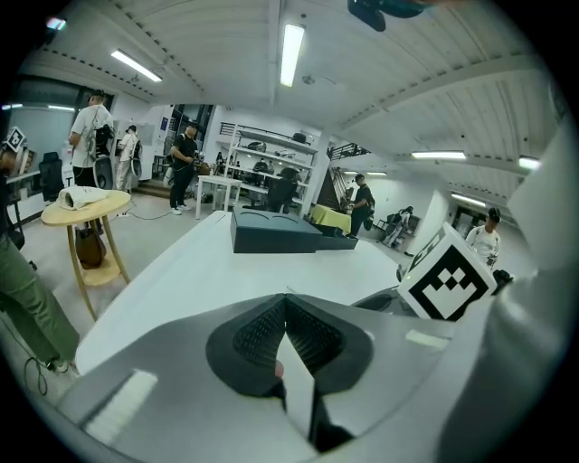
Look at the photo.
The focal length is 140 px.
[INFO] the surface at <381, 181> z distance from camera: 5.03 m
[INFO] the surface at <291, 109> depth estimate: 2.87 m
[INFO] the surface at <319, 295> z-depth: 0.25 m
